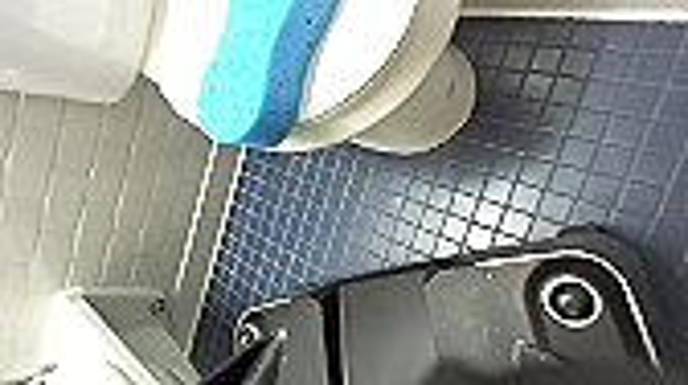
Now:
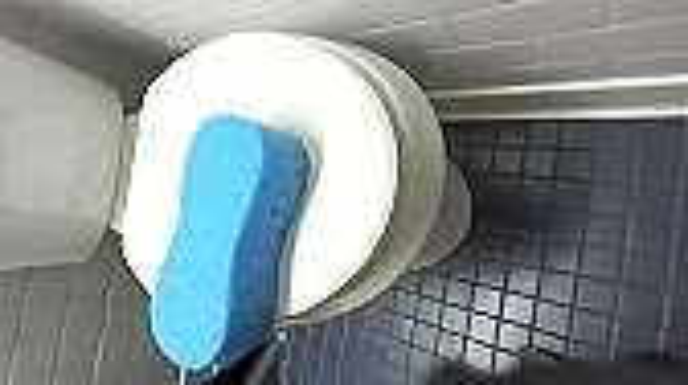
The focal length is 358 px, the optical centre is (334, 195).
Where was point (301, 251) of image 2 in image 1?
[325, 63]
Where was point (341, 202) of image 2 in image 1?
[367, 18]
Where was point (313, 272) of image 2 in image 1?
[334, 78]
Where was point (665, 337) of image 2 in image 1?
[617, 216]
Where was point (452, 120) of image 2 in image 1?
[472, 15]
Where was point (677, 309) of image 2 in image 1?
[633, 193]
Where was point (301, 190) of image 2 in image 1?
[332, 10]
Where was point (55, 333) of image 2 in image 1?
[85, 170]
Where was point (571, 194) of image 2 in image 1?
[567, 91]
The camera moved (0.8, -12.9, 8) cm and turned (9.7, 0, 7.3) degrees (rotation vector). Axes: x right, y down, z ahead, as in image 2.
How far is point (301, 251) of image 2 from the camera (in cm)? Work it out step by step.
In image 1: (325, 63)
Lens distortion: small
Corrected for the turn = (325, 63) rotated by (-9.7, 0, -7.3) degrees = (313, 130)
Parallax in y = 130 - 251 = -121 px
Pixels from centre = 130 - 195 = -65 px
Depth = (focal length * move down - pixels from centre * move ahead) / parallax = (358 * (-12.9) - (-65) * 8) / (-121) = (-4618.2 - (-520)) / (-121) = -4098.2 / (-121) = 33.9 cm
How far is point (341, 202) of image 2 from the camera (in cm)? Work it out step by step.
In image 1: (367, 18)
Lens distortion: small
Corrected for the turn = (367, 18) rotated by (-9.7, 0, -7.3) degrees = (347, 86)
Parallax in y = 86 - 202 = -116 px
Pixels from centre = 86 - 195 = -109 px
Depth = (focal length * move down - pixels from centre * move ahead) / parallax = (358 * (-12.9) - (-109) * 8) / (-116) = (-4618.2 - (-872)) / (-116) = -3746.2 / (-116) = 32.3 cm
